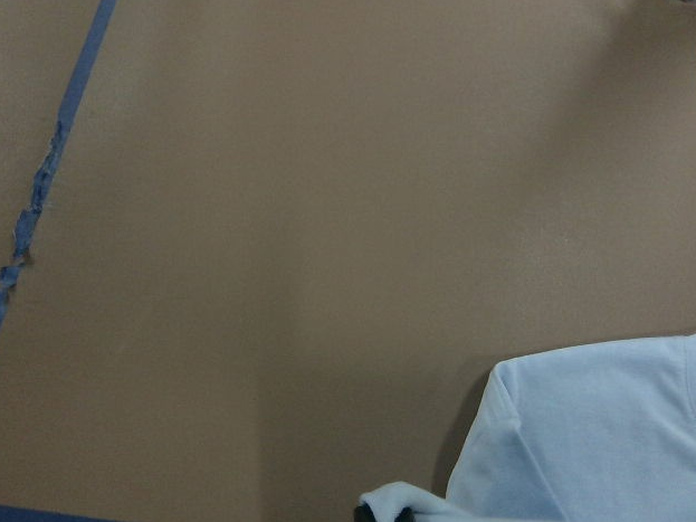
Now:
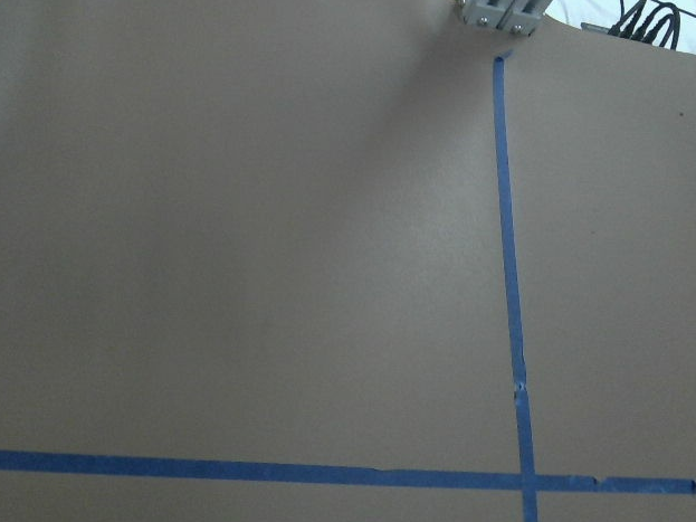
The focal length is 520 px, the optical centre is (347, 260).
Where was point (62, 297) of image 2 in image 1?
[200, 334]
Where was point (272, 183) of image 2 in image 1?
[437, 200]
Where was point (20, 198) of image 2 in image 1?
[155, 214]
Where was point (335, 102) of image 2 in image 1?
[510, 100]
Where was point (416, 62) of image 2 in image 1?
[606, 50]
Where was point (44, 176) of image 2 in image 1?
[181, 188]
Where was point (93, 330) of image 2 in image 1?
[235, 375]
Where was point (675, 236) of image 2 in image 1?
out of view
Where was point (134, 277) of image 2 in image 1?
[281, 312]
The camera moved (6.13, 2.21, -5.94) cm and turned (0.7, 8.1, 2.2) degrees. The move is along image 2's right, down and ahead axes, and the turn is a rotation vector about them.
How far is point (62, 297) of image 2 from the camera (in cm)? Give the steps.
Match in image 1: (200, 334)
Lens distortion: small
Corrected for the turn = (200, 334) rotated by (-0.7, -8.1, -2.2) degrees = (120, 352)
Shift in x = 120 - 62 = 58 px
Pixels from centre = 120 - 347 = -227 px
Depth = (focal length * move right - pixels from centre * move ahead) / shift = (520 * 6.13 - (-227) * (-5.94)) / 58 = (3187.6 - 1348.38) / 58 = 1839.22 / 58 = 31.7 cm
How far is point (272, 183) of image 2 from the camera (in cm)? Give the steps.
Match in image 1: (437, 200)
Lens distortion: small
Corrected for the turn = (437, 200) rotated by (-0.7, -8.1, -2.2) degrees = (360, 205)
Shift in x = 360 - 272 = 88 px
Pixels from centre = 360 - 347 = 13 px
Depth = (focal length * move right - pixels from centre * move ahead) / shift = (520 * 6.13 - 13 * (-5.94)) / 88 = (3187.6 - (-77.22)) / 88 = 3264.82 / 88 = 37.1 cm
